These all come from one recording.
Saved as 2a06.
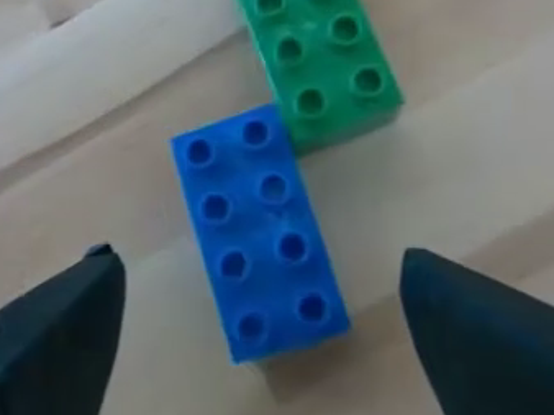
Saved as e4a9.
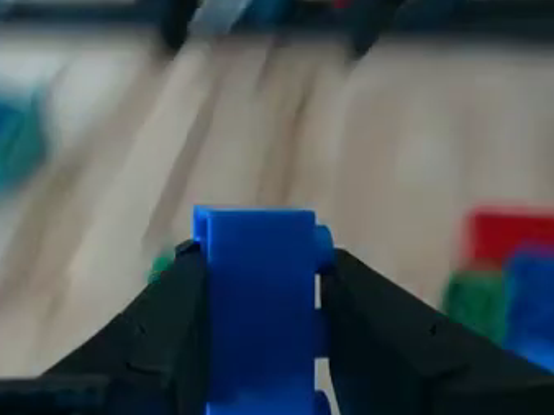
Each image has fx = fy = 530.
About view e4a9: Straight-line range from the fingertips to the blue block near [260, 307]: two centimetres.
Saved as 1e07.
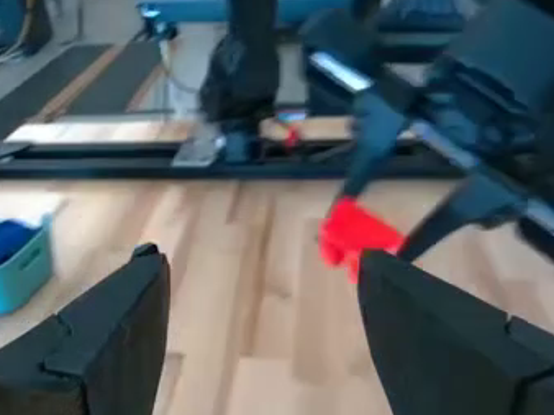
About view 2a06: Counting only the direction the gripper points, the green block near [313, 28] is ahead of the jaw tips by six centimetres.
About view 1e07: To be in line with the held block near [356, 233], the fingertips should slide six centimetres right.
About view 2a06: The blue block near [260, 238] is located three centimetres from the end effector's fingertips.
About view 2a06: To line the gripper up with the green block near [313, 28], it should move two centimetres right and four centimetres up.
